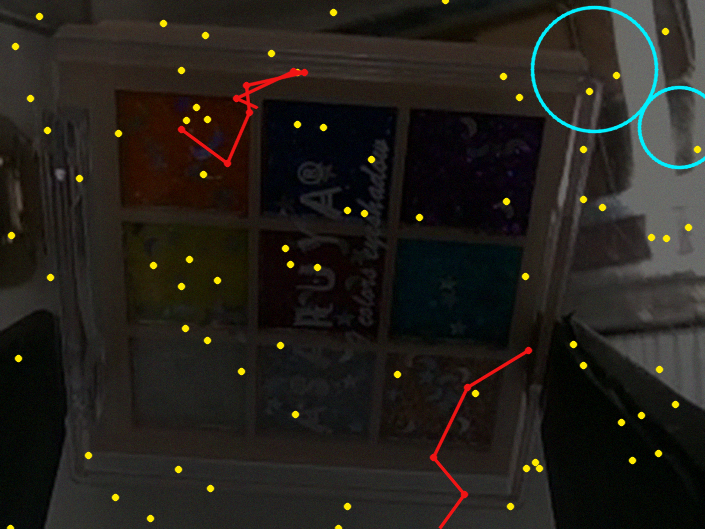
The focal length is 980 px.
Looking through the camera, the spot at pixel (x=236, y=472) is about 157 mm away.
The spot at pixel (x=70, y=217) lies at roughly 138 mm from the camera.
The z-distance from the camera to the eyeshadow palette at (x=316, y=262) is 139 mm.
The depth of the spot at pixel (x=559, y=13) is 192 mm.
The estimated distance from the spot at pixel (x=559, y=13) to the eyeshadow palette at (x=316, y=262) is 86 mm.
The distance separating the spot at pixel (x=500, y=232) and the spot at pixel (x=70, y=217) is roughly 61 mm.
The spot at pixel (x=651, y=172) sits 193 mm from the camera.
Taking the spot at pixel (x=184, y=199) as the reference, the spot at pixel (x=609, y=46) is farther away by 55 mm.
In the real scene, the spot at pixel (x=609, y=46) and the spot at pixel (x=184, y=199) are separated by 99 mm, point to point.
